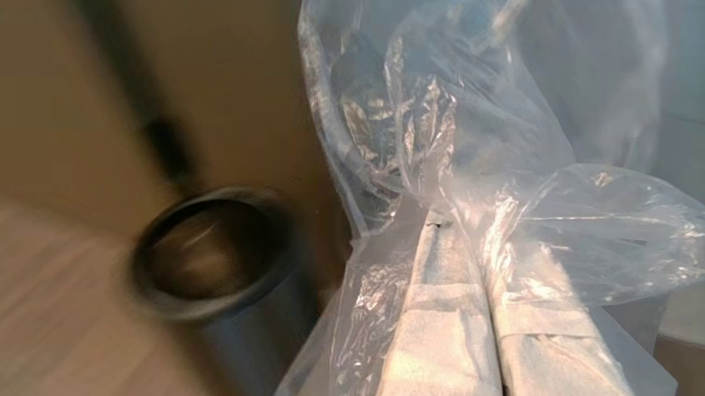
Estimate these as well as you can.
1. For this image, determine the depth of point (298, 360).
Approximately 26.3 inches.
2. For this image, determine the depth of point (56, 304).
Approximately 40.6 inches.
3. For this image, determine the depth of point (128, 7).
Approximately 28.2 inches.
